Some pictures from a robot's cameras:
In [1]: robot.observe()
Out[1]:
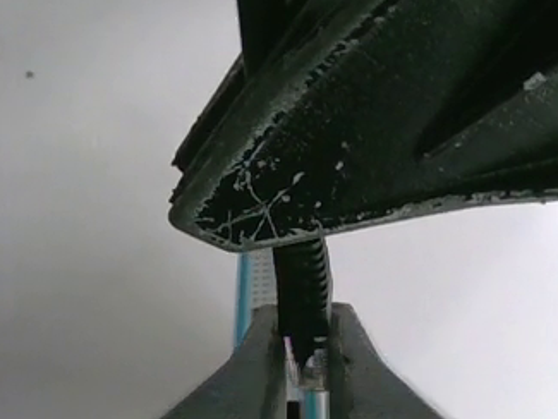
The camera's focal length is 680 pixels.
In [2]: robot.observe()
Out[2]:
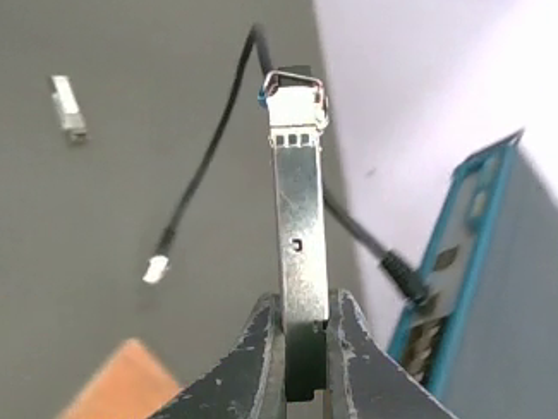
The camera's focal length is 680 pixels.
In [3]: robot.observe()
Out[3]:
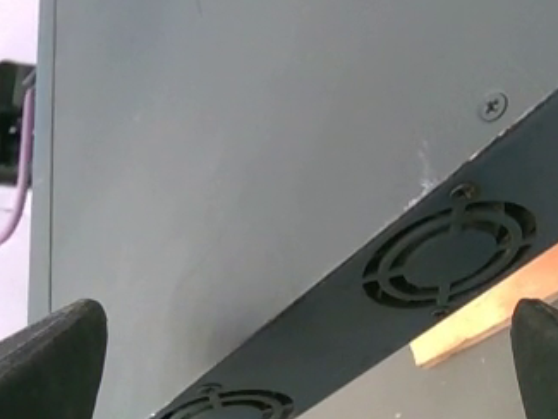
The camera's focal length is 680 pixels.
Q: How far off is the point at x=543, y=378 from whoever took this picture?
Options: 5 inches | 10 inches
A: 5 inches
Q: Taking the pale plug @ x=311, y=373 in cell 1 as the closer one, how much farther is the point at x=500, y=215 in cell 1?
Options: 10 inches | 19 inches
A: 19 inches
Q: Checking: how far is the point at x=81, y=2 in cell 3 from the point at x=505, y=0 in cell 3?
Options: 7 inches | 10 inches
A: 10 inches
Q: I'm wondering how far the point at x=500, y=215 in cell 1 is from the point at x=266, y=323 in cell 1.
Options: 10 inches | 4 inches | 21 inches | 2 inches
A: 21 inches
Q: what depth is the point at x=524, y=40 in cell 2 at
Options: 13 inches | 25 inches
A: 25 inches
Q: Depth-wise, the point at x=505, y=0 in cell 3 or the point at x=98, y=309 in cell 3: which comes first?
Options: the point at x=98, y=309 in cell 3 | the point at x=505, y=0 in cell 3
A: the point at x=505, y=0 in cell 3
